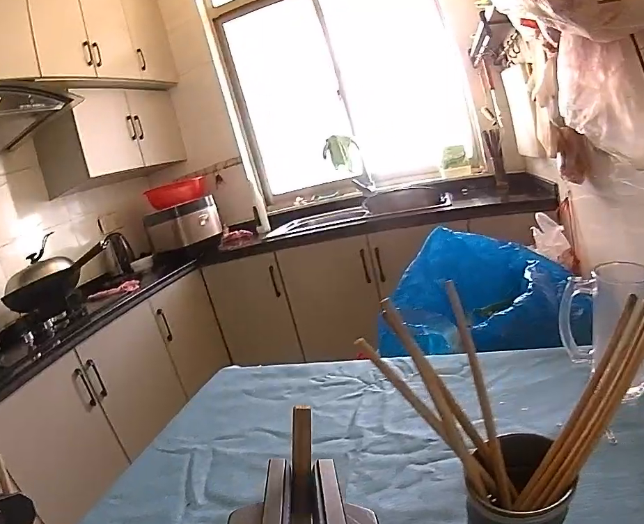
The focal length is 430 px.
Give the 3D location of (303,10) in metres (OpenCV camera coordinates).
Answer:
(-0.071, -1.345, 1.977)

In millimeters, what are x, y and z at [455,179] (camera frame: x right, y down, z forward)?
(616, -404, 1908)

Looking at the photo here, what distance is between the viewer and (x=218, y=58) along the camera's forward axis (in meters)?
2.091

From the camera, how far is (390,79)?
1.964 m

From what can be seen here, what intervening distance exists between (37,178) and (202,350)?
3.641 feet

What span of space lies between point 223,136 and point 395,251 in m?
1.181

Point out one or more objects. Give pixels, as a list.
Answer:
- glass jug (608, 325)

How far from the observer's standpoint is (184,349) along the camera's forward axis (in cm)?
158.3

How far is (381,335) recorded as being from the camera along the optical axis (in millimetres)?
797

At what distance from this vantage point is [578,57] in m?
0.556

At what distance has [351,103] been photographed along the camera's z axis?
205.9 cm

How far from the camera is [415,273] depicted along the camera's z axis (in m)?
0.834

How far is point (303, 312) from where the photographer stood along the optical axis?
5.605ft

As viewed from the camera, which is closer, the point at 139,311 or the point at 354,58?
the point at 139,311

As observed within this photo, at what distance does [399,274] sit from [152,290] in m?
0.900

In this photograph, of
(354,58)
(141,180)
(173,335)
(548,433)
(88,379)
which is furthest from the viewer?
(141,180)

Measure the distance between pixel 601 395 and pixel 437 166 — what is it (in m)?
1.925

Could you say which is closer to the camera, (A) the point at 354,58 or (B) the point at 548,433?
(B) the point at 548,433
